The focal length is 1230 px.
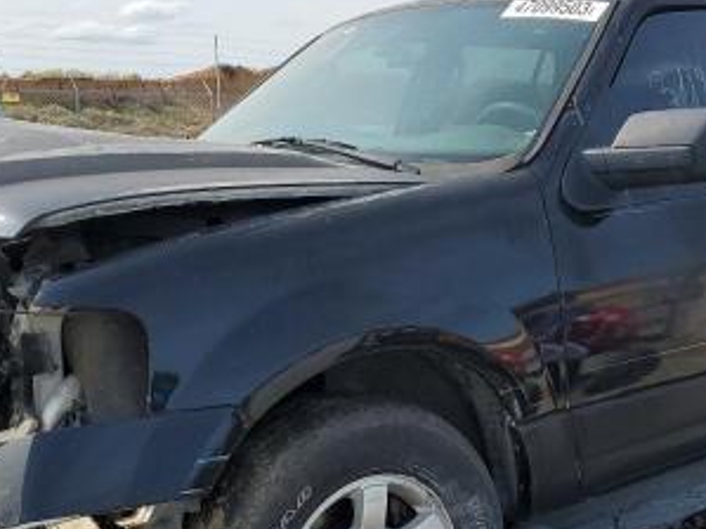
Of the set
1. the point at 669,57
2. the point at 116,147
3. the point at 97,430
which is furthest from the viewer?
the point at 669,57

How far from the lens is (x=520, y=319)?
3.23 m

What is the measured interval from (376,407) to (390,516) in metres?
0.30

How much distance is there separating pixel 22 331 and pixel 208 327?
433 millimetres

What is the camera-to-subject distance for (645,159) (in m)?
3.29

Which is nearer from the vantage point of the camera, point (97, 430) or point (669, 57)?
point (97, 430)

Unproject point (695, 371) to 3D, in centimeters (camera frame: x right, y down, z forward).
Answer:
(106, 33, 371)

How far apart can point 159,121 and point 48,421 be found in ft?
80.3

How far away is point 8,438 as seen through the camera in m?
2.74

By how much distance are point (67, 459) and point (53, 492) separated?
73 mm

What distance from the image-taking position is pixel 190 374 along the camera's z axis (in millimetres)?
2701

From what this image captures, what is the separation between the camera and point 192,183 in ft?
9.70

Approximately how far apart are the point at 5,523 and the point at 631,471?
1909mm

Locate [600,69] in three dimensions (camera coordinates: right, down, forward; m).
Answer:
(0.74, -0.58, 3.66)

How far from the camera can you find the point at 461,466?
122 inches

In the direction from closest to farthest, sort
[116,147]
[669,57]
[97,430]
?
[97,430] < [116,147] < [669,57]

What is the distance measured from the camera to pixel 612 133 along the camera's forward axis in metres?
3.61

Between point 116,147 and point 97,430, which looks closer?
point 97,430

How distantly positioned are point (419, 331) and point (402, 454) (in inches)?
12.0

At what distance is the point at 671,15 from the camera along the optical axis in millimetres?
3970

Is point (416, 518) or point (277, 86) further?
point (277, 86)

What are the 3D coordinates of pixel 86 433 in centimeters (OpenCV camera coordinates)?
(-56, 36, 260)

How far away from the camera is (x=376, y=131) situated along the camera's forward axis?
12.7 feet
